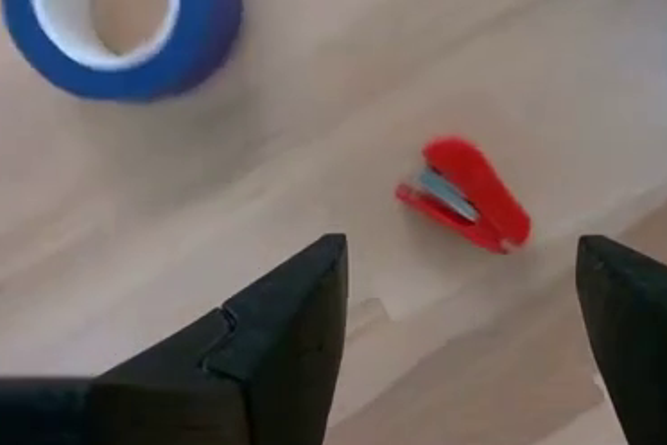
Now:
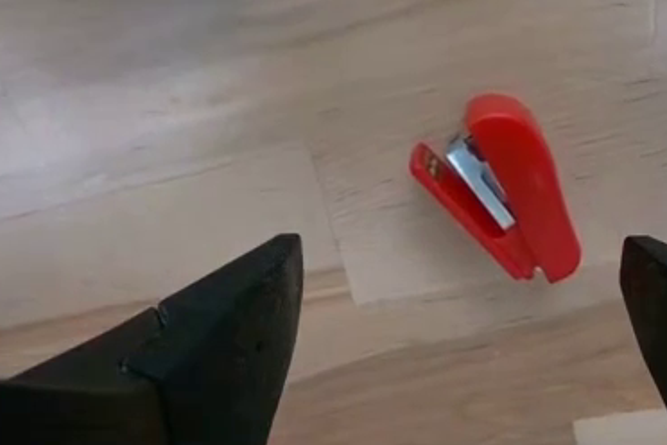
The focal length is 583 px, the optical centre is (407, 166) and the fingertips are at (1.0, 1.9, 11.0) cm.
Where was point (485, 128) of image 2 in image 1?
[435, 151]
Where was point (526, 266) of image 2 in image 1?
[496, 241]
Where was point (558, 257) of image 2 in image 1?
[515, 227]
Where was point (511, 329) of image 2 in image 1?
[513, 307]
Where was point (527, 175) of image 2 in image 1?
[473, 174]
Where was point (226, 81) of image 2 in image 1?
[261, 181]
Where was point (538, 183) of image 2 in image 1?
[482, 178]
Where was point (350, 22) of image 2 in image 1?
[333, 117]
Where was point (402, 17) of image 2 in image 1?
[366, 103]
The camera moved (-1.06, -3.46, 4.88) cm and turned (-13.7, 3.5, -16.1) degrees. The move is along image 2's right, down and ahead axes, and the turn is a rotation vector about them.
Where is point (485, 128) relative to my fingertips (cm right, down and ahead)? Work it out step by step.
Match in image 1: (435, 151)
Lens distortion: small
With the camera's turn undone = (435, 151) rotated by (13.7, -3.5, 16.1) degrees = (423, 14)
Parallax in y = 14 - 128 = -114 px
Pixels from centre = 14 - 166 = -152 px
Depth = (focal length * move down - pixels from centre * move ahead) / parallax = (583 * (-3.46) - (-152) * 4.88) / (-114) = (-2017.18 - (-741.76)) / (-114) = -1275.42 / (-114) = 11.2 cm
Right of the camera = (x - centre x) * depth / focal length = (485 - 407) * 11.2 / 583 = 1.5 cm
Down from the camera = (y - centre y) * depth / focal length = (128 - 166) * 11.2 / 583 = -0.7 cm
From the fingertips = (right, down, depth) - fingertips = (1.5, -0.7, 11.2) - (1.0, 1.9, 11.0) = (0.5, -2.6, 0.2) cm
Between the fingers? no
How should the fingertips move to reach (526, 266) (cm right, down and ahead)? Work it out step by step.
Match in image 1: (496, 241)
Lens distortion: small
With the camera's turn undone = (496, 241) rotated by (13.7, -3.5, 16.1) degrees = (455, 119)
Parallax in y = 119 - 266 = -147 px
Pixels from centre = 119 - 166 = -47 px
Depth = (focal length * move down - pixels from centre * move ahead) / parallax = (583 * (-3.46) - (-47) * 4.88) / (-147) = (-2017.18 - (-229.36)) / (-147) = -1787.82 / (-147) = 12.2 cm
Right of the camera = (x - centre x) * depth / focal length = (526 - 407) * 12.2 / 583 = 2.5 cm
Down from the camera = (y - centre y) * depth / focal length = (266 - 166) * 12.2 / 583 = 2.1 cm
From the fingertips = (right, down, depth) - fingertips = (2.5, 2.1, 12.2) - (1.0, 1.9, 11.0) = (1.5, 0.2, 1.2) cm
Between the fingers? maybe
